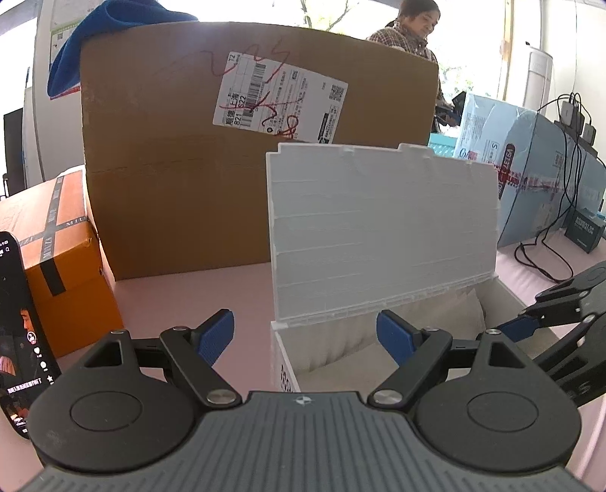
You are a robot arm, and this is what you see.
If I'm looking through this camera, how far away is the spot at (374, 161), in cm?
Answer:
16.0 cm
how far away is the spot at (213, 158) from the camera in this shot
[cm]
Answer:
26.6 cm
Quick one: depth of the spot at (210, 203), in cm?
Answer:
29.2 cm
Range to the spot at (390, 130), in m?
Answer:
0.313 m
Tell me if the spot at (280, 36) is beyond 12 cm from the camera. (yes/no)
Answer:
Yes
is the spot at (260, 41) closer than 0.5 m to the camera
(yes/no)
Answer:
Yes
